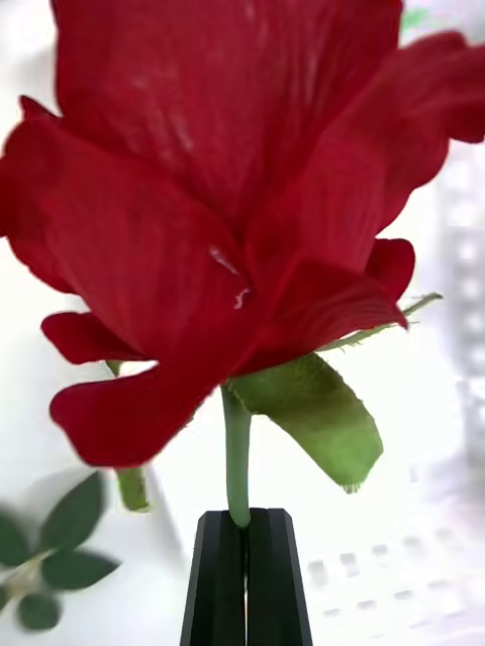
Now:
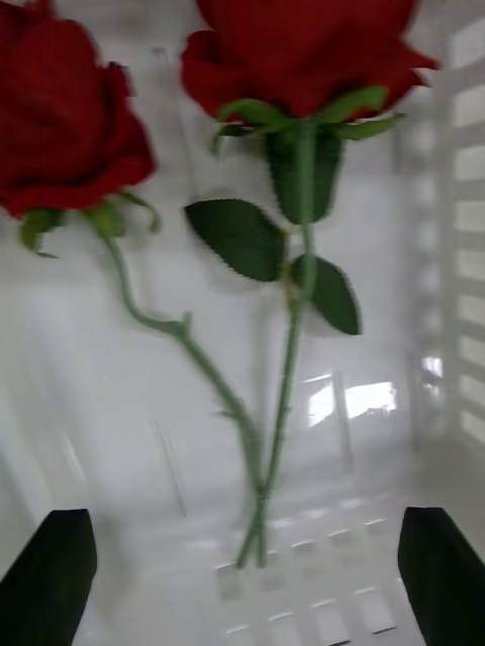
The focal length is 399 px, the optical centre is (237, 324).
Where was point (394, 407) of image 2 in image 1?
[460, 448]
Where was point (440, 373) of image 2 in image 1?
out of view
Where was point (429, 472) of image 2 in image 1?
out of view
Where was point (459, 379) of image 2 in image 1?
out of view
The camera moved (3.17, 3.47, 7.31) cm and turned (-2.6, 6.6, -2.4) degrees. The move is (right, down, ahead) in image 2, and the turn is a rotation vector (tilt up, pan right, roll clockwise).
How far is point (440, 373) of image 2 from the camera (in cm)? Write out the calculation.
Match in image 1: out of view, so can't triangulate
Depth ≈ 24.0 cm
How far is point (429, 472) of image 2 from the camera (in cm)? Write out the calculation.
Match in image 1: out of view, so can't triangulate
Depth ≈ 25.5 cm
